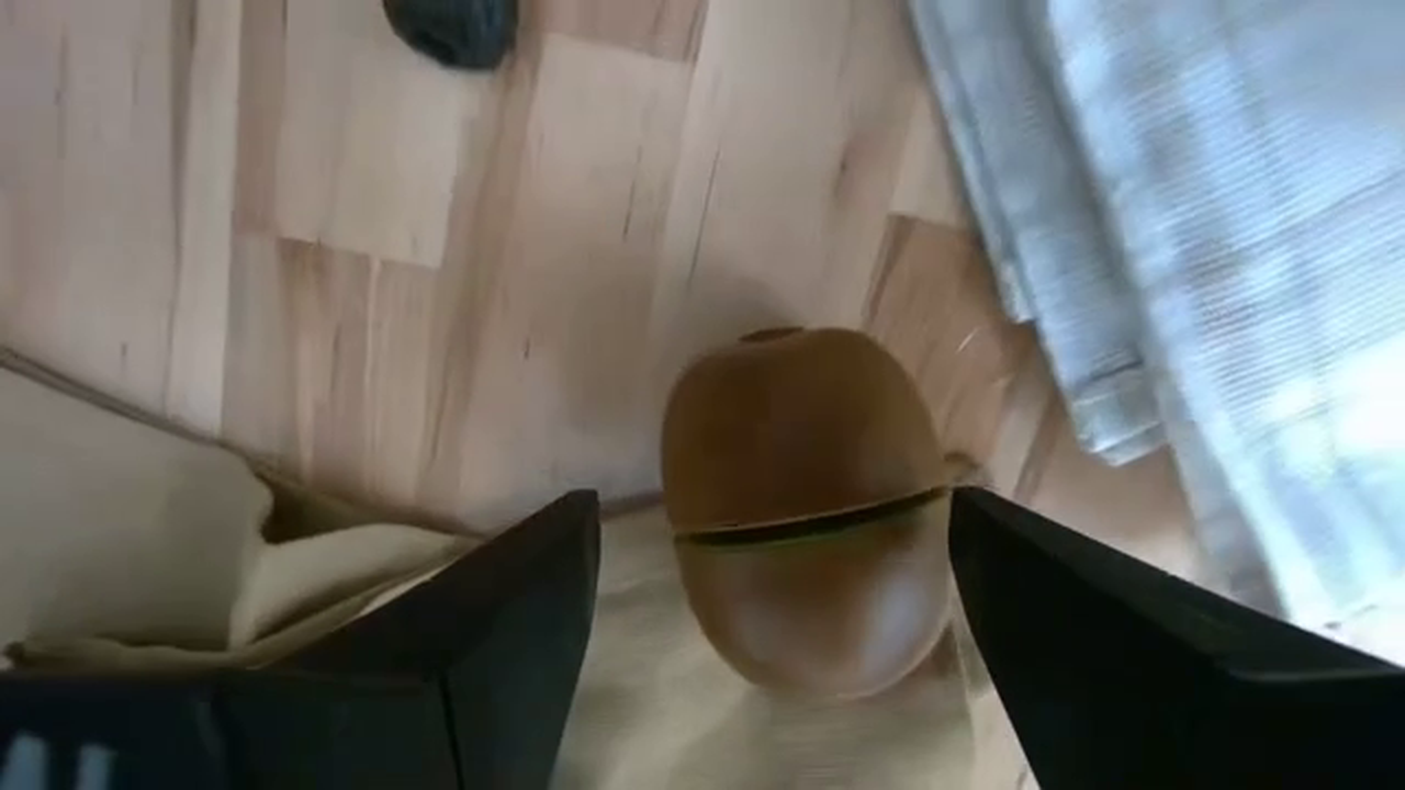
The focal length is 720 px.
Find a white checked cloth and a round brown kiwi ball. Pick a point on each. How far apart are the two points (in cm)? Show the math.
White checked cloth: pixel (1226, 108), depth ≈ 12.0 cm
Round brown kiwi ball: pixel (802, 453), depth ≈ 11.7 cm
Gap across the image ≈ 9.3 cm
Depth gap = 12.0 - 11.7 = 0.3 cm
Total distance = √(gap across the image² + depth gap²) = √(9.3² + 0.3²) = 9.3 cm
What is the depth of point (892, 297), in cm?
14.9
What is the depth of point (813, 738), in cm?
16.1
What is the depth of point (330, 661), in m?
0.059
